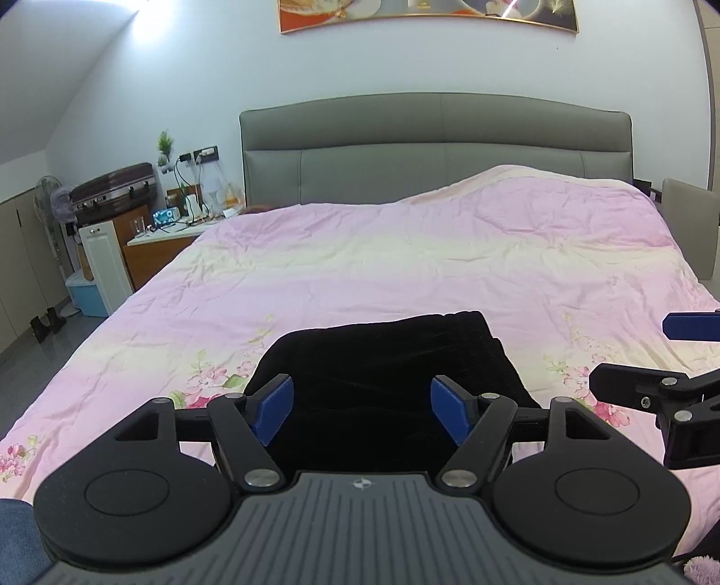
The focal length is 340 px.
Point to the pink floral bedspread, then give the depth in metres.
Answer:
(405, 270), 0.757 metres

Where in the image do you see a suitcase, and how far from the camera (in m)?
(114, 191), 1.374 m

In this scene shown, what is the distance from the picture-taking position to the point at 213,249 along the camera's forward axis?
0.933m

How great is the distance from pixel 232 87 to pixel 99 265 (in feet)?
4.159

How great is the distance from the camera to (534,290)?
631 mm

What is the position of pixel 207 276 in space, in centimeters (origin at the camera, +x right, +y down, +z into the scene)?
(-39.4, -5.8, 79.6)

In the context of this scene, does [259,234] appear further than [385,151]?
No

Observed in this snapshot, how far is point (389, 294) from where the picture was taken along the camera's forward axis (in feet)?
2.188

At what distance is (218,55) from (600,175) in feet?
6.618

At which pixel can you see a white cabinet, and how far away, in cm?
[106,265], 149.4 cm

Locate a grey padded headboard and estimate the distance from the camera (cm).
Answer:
(432, 144), 125.9 cm

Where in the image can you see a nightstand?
(161, 252)

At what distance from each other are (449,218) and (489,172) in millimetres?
381

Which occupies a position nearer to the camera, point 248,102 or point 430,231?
point 430,231

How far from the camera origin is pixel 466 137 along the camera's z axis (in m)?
1.224

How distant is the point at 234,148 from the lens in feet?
5.118

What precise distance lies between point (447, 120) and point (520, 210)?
540 millimetres

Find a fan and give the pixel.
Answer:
[50, 198]

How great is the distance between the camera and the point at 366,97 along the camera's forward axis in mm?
1264

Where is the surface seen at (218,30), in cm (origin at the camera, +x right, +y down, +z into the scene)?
(-77.7, -148.6, 125.7)

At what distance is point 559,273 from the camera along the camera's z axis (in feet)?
2.227

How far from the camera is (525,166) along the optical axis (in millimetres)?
1190

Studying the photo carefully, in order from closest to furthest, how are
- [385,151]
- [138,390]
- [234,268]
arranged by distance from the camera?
[138,390] < [234,268] < [385,151]
